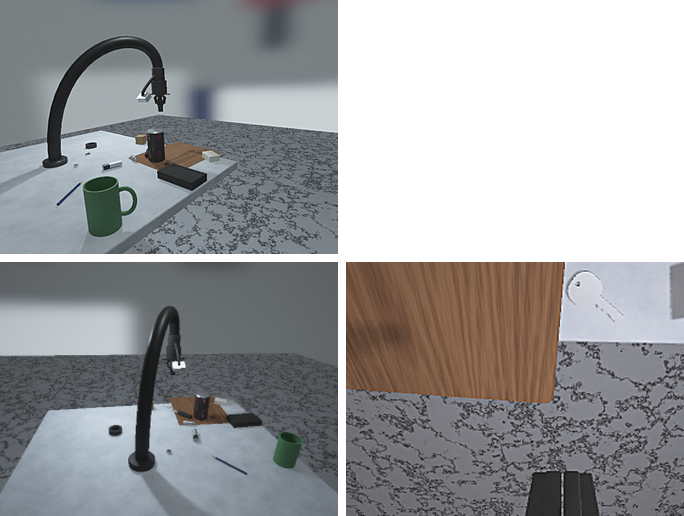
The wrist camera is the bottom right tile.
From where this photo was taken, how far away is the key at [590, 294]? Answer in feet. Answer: 0.7 ft
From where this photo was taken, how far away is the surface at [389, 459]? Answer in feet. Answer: 5.8 ft
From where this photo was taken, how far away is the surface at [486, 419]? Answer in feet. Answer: 4.7 ft
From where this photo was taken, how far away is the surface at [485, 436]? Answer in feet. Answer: 4.9 ft
